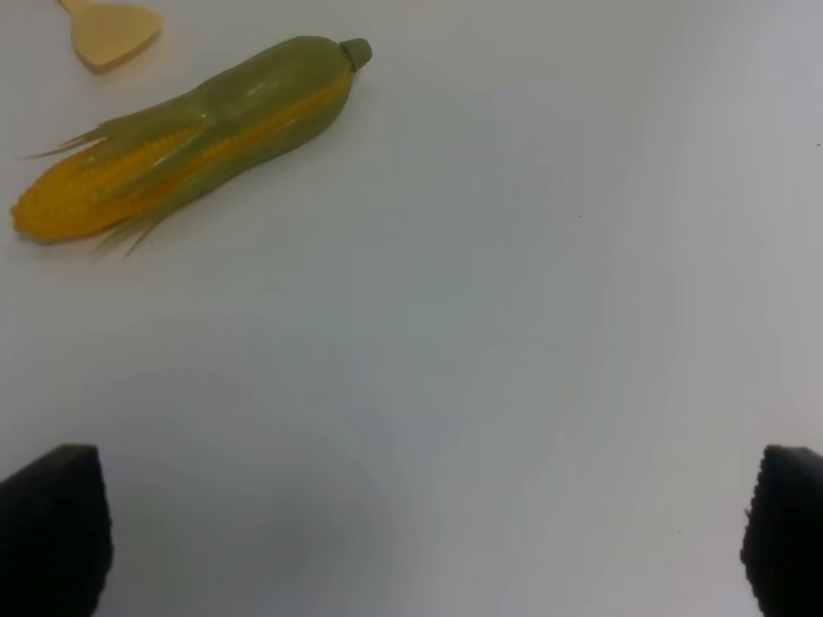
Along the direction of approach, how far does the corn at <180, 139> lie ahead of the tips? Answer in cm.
30.3 centimetres

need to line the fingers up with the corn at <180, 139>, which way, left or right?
left

